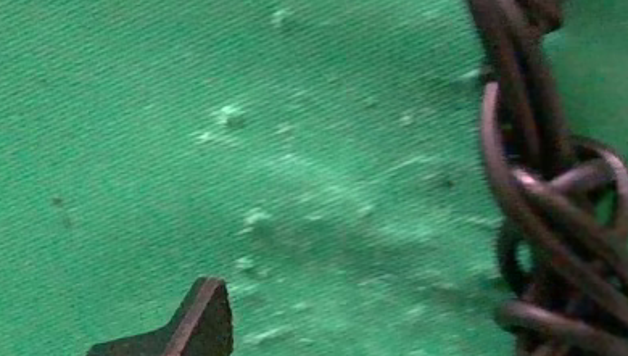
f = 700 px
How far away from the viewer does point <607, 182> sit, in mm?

164 millimetres

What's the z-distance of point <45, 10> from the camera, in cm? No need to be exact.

20 centimetres

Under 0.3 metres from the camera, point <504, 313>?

Yes

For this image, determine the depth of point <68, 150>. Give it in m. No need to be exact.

0.21 metres

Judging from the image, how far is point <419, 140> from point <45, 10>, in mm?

106 millimetres

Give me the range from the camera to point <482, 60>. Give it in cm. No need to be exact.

19 centimetres

